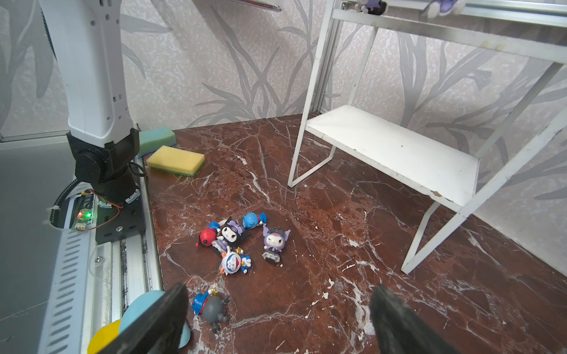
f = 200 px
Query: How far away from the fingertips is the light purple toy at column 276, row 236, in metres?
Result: 0.266 m, roughly.
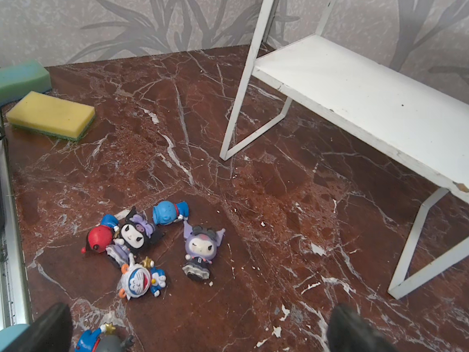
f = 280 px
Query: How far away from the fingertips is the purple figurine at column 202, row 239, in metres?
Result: 0.235 m, roughly.
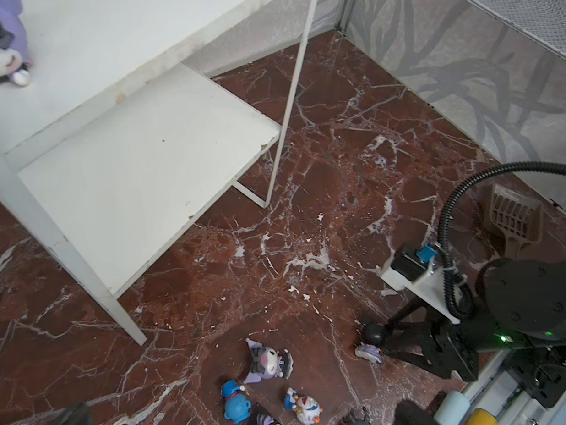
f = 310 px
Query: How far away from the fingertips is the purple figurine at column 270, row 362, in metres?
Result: 0.321 m, roughly.
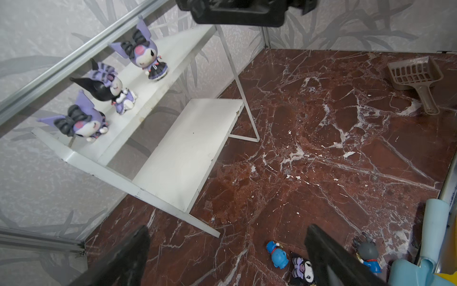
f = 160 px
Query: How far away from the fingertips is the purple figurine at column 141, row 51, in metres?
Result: 0.220 m, roughly.
